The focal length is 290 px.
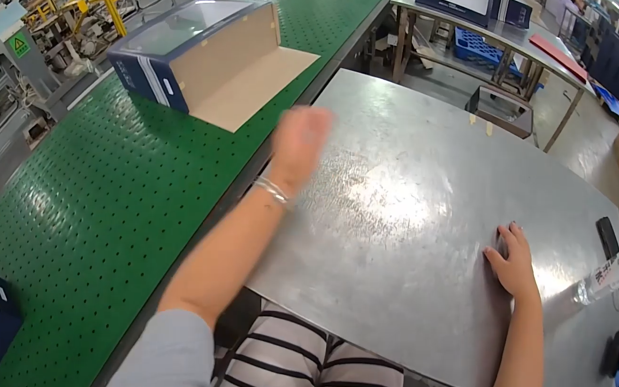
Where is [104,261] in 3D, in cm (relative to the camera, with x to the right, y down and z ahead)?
(-38.9, 13.1, 44.5)

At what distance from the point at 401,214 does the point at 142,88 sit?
2.478 feet

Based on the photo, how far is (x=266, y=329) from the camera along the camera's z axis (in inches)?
19.28

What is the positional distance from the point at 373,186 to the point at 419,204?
9.7 cm

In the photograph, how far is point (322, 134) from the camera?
40.2 centimetres

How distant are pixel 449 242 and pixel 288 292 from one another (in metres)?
0.300

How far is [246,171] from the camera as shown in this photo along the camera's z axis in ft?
1.819

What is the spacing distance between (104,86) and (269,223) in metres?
0.937

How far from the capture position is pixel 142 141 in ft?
2.049

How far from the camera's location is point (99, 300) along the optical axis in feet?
1.314

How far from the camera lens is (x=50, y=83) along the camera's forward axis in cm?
122.0

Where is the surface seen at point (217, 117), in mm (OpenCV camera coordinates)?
(-213, -184, 648)

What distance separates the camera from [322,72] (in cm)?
75.4

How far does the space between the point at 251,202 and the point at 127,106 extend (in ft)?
2.105

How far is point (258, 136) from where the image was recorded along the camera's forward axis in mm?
613

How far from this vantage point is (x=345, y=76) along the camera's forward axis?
749 millimetres

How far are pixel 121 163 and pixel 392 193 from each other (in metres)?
0.607

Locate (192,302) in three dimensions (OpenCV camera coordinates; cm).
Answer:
(-15.4, 14.9, 35.1)
